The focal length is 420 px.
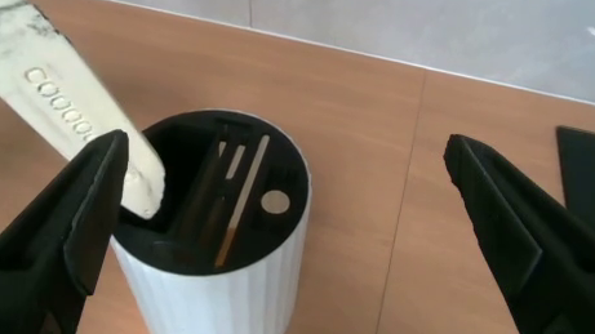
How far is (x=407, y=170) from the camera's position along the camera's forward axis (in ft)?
1.931

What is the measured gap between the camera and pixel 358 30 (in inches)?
28.60

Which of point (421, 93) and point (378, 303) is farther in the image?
point (421, 93)

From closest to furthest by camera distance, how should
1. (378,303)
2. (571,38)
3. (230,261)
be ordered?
(230,261), (378,303), (571,38)

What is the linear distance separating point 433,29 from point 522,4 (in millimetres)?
124

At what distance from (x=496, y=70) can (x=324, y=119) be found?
303 millimetres

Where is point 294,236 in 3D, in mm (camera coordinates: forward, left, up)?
(284, 2, -46)

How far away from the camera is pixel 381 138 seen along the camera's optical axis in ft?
2.053

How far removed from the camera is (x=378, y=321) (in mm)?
457

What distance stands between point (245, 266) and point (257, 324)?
9.5cm

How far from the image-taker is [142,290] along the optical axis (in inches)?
11.34

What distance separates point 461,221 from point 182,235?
392mm

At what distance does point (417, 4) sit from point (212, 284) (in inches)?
22.57

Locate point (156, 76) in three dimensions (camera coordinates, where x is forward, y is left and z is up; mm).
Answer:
(696, 241, 155)

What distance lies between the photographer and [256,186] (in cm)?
29.1

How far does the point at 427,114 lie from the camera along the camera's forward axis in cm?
65.8

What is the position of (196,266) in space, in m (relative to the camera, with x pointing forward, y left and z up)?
(0.256, 0.062, -0.061)

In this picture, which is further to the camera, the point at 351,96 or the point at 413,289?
the point at 351,96

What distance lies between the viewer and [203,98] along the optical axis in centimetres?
66.5

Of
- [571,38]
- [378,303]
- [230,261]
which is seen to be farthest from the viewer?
[571,38]

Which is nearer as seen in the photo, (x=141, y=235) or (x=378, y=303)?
(x=141, y=235)

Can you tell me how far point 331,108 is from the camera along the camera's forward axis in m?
0.665

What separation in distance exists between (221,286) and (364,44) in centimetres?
58.4
